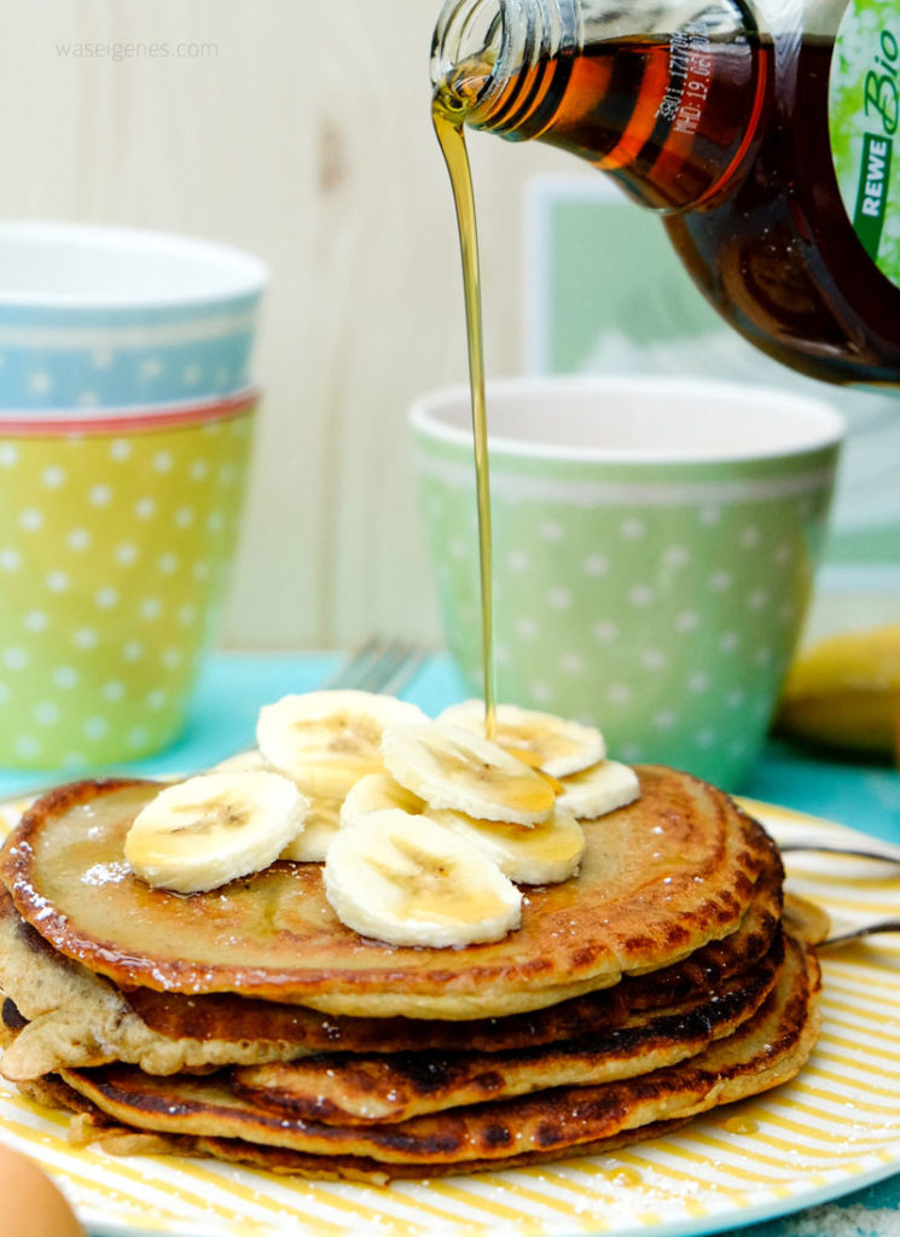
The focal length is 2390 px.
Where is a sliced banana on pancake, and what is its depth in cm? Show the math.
Position in the image: (418, 884)
Edges: (329, 858), (520, 915)
Size in the image = sqrt((520 - 329)**2 + (915 - 858)**2) = 199 px
True size ~ 3.2 cm
Distance = focal length * true size / size in the image = 2390 * 3.2 / 199 = 38.4 cm
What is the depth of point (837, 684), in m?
0.545
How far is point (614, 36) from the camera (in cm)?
40.8
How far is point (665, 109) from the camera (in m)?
0.414
